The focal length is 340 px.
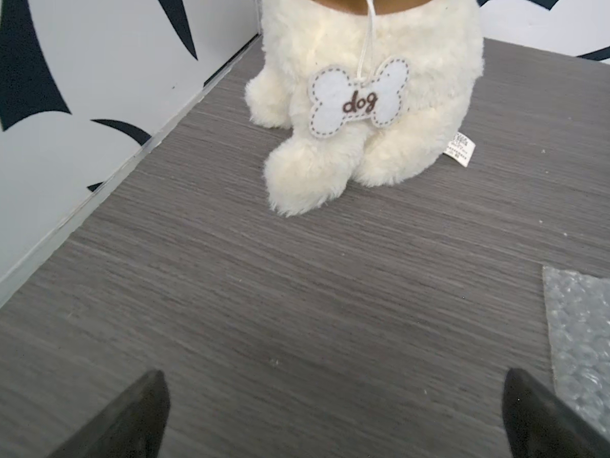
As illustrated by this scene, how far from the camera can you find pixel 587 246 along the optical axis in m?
0.20

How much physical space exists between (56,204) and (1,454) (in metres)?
0.18

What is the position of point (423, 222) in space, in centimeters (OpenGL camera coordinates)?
(7.3, 0.5, -20.7)

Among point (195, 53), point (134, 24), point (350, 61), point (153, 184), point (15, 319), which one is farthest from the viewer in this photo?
point (195, 53)

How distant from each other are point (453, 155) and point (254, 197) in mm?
143

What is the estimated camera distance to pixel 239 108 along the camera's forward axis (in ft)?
0.89

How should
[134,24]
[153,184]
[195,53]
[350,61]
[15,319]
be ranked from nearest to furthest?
[350,61], [15,319], [153,184], [134,24], [195,53]

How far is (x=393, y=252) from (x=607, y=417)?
114 millimetres

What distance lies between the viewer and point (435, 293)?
0.18 meters

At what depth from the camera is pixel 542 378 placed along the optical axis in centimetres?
16.0

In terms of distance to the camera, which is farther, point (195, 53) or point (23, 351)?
point (195, 53)

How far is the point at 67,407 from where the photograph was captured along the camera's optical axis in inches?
6.24

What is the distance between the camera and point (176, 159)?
9.49 inches

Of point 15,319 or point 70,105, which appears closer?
point 15,319

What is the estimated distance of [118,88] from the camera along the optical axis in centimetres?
29.4

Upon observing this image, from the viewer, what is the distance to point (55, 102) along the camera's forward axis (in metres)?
0.26

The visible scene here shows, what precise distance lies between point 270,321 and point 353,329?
0.136 ft

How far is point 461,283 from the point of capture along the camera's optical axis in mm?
185

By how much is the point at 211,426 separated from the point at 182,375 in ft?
0.08

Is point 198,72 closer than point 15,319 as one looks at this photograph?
No

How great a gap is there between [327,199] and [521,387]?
0.14 meters

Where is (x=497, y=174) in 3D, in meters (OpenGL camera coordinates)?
(0.135, 0.036, -0.231)

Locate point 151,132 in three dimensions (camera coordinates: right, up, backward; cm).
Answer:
(-14.8, 8.9, -33.7)
